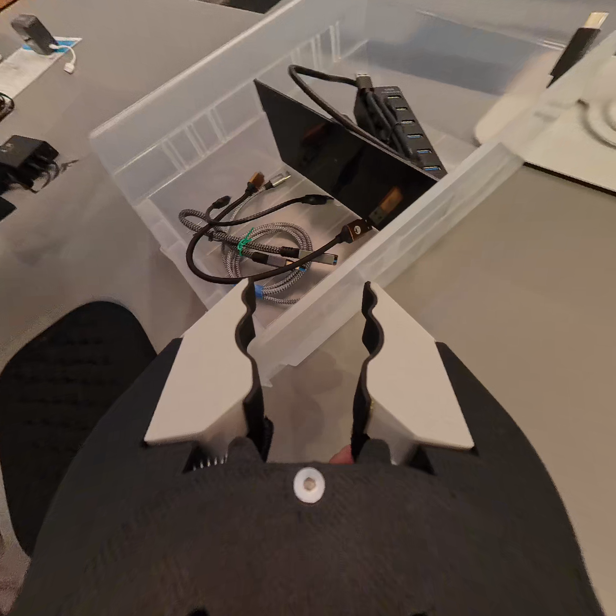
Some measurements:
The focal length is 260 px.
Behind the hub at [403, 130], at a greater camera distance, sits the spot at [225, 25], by 360 millimeters.
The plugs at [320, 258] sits 207 millimeters from the camera.
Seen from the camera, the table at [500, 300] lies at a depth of 191 millimeters.
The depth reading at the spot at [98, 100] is 534 millimeters.
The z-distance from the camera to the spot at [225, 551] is 42 millimeters.
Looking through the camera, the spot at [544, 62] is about 270 millimeters away.
